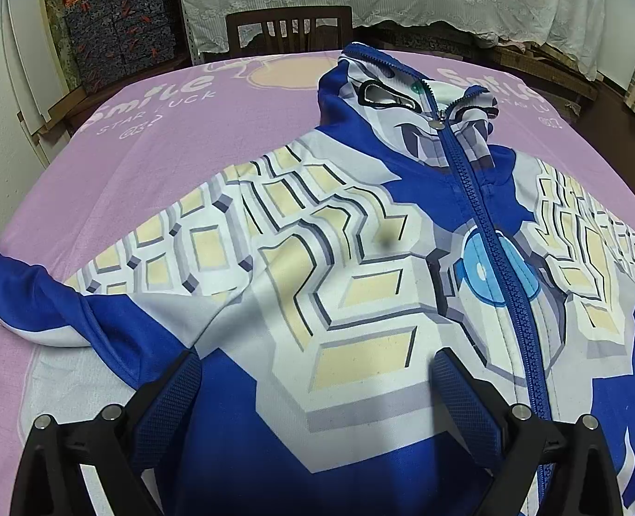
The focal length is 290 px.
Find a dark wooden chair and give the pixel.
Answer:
(287, 25)

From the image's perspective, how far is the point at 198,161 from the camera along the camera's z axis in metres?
0.213

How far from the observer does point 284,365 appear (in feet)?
0.357

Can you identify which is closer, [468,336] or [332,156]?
[468,336]

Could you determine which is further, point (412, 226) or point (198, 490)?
point (412, 226)

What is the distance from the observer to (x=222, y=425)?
0.094 m

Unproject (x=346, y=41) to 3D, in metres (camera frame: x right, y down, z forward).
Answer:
(0.084, -0.636, 0.662)

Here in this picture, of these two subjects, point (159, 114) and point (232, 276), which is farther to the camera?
point (159, 114)

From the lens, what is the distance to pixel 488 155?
16.8cm

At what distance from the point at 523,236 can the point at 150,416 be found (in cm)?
21.4

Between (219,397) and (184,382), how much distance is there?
0.017 m

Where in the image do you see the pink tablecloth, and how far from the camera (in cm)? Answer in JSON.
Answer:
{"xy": [139, 151], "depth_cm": 23.8}

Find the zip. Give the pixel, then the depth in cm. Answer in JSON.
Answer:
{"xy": [501, 253], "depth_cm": 14.0}

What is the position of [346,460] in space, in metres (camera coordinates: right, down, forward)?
(0.011, 0.073, 0.085)

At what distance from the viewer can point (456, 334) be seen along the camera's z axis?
0.382 feet

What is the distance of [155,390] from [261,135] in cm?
21.8

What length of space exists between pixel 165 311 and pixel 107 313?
34mm

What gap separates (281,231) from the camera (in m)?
0.146

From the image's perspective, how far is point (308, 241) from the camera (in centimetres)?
13.5

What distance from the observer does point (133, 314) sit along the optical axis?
4.54 inches
